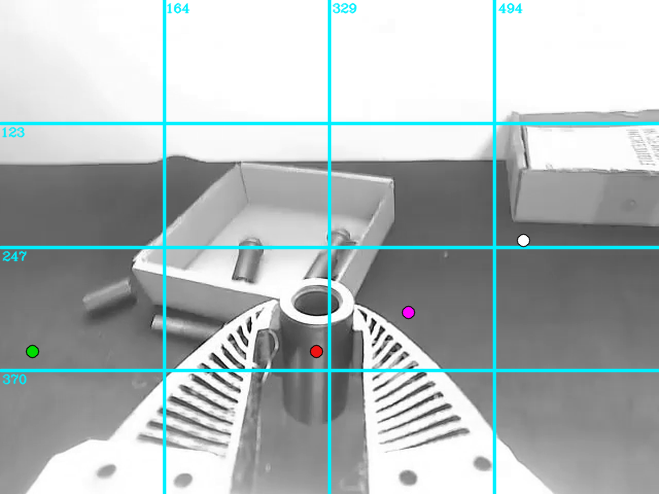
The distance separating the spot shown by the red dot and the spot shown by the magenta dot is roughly 8.9 inches.
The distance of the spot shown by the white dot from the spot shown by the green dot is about 15.5 inches.
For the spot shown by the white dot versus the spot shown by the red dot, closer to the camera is the spot shown by the red dot.
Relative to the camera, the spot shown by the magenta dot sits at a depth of 13.4 inches.
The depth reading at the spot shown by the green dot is 14.0 inches.
